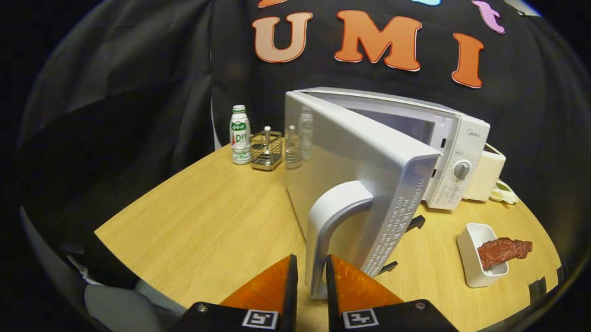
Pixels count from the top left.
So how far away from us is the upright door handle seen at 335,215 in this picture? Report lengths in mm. 122mm
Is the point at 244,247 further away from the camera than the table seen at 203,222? no
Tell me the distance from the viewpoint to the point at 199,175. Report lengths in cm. 55.5cm
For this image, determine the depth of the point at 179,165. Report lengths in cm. 92.4cm
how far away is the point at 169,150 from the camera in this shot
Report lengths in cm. 85.3cm
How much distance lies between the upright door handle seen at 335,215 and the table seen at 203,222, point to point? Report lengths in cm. 33.6cm
